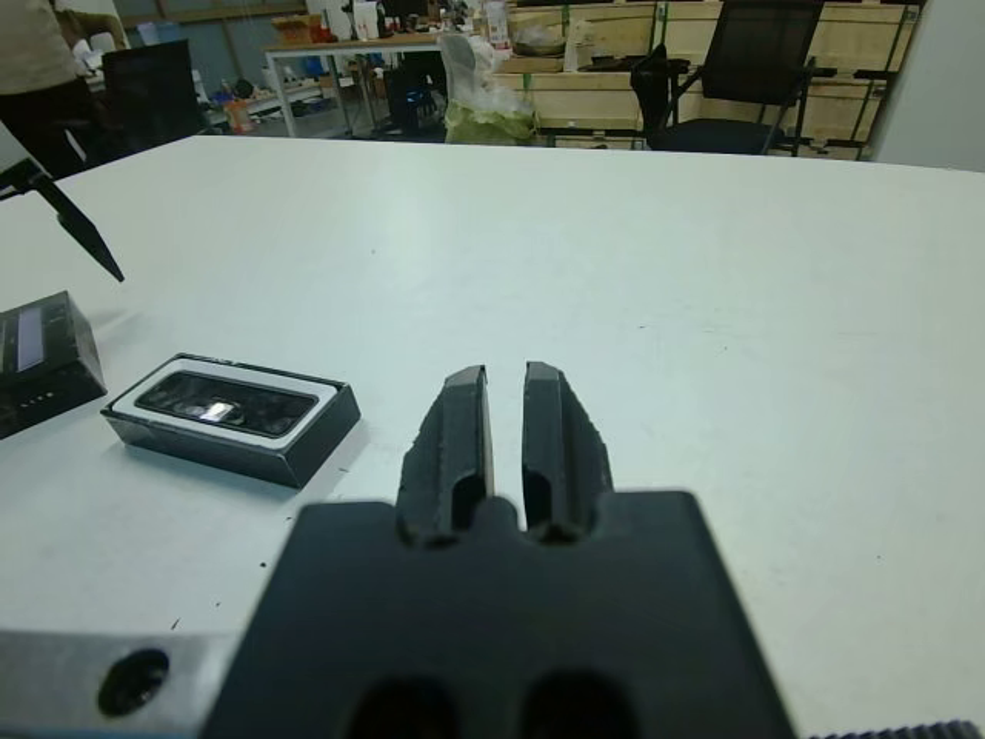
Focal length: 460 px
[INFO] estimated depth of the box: 19.2 centimetres
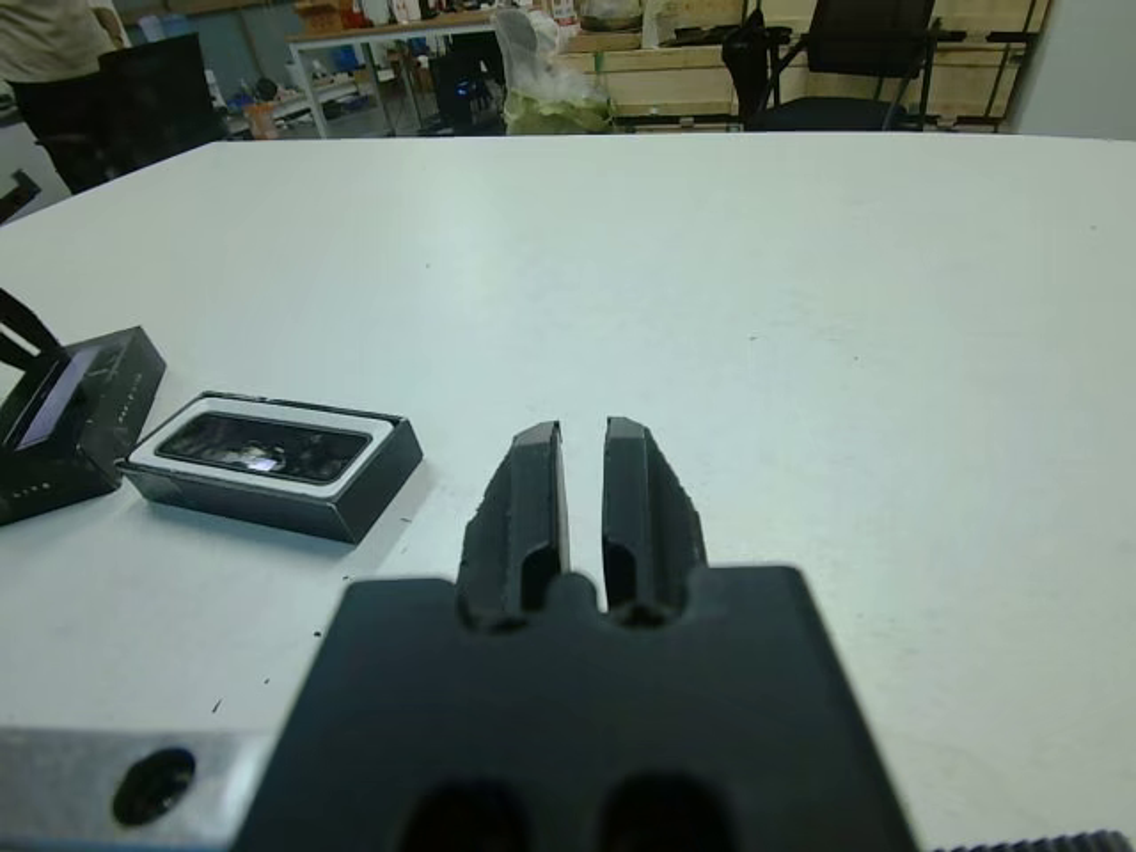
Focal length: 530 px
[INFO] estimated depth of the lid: 22.3 centimetres
